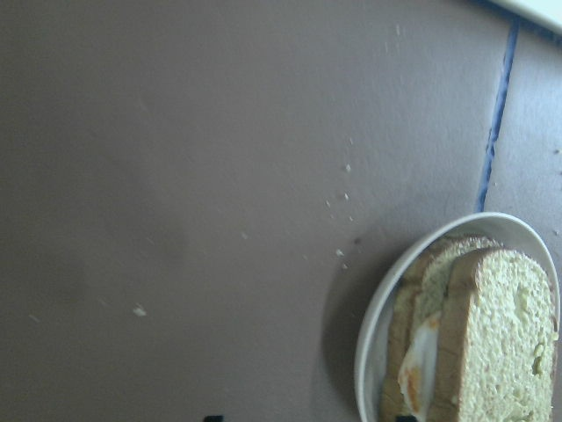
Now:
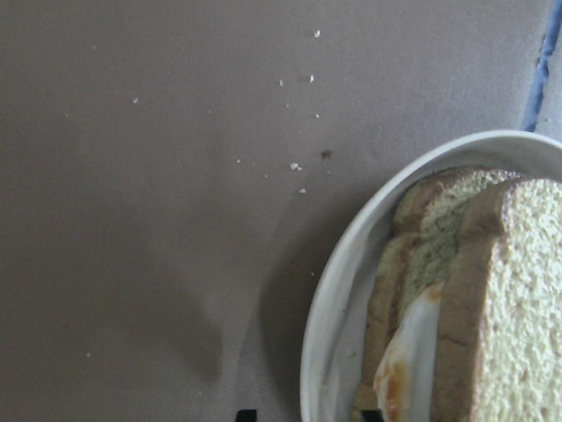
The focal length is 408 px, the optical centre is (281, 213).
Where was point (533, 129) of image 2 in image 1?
[485, 193]
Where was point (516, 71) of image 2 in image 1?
[474, 159]
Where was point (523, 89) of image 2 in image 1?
[479, 168]
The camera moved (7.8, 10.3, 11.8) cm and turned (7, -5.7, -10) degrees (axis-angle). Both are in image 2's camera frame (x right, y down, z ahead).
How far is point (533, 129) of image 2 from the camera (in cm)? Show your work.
Match in image 1: (485, 193)
Lens distortion: small
Without the rotation = (485, 193) rotated by (-7, 5.7, 10) degrees = (536, 285)
Shift in y = 285 - 129 = 156 px
Pixels from centre = 285 - 213 = 72 px
Depth = (focal length * move down - pixels from centre * move ahead) / shift = (408 * 10.3 - 72 * 11.8) / 156 = (4202.4 - 849.6) / 156 = 3352.8 / 156 = 21.5 cm
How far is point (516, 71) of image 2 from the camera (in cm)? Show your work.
Match in image 1: (474, 159)
Lens distortion: small
Without the rotation = (474, 159) rotated by (-7, 5.7, 10) degrees = (528, 247)
Shift in y = 247 - 71 = 176 px
Pixels from centre = 247 - 213 = 34 px
Depth = (focal length * move down - pixels from centre * move ahead) / shift = (408 * 10.3 - 34 * 11.8) / 176 = (4202.4 - 401.2) / 176 = 3801.2 / 176 = 21.6 cm
